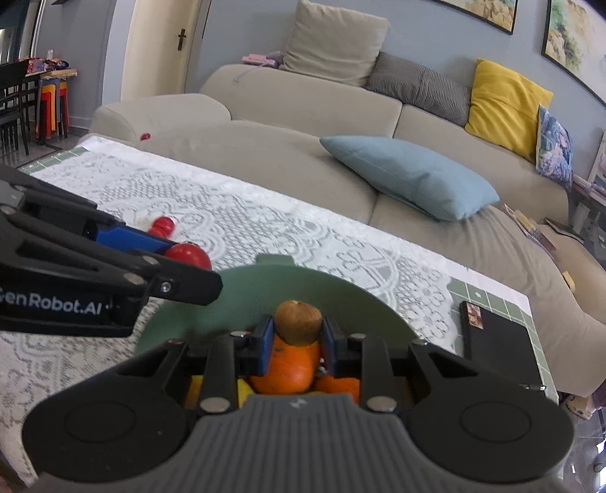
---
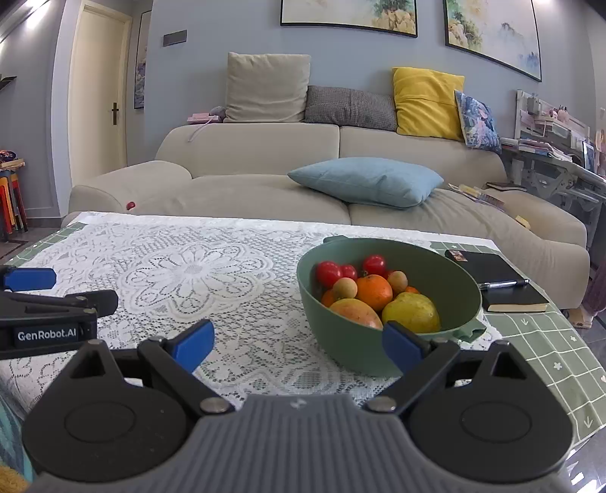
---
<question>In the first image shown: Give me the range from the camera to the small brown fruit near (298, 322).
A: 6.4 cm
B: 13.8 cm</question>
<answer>B</answer>
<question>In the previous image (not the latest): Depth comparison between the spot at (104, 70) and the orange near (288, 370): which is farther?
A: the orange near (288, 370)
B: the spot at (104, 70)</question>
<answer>B</answer>
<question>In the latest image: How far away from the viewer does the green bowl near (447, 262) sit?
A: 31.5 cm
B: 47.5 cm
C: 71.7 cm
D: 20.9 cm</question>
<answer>A</answer>
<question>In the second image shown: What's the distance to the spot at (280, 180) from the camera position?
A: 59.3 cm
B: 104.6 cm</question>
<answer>B</answer>
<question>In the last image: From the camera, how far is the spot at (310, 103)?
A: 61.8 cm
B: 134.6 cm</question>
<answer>B</answer>
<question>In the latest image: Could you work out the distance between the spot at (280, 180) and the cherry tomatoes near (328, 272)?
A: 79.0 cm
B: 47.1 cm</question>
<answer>A</answer>
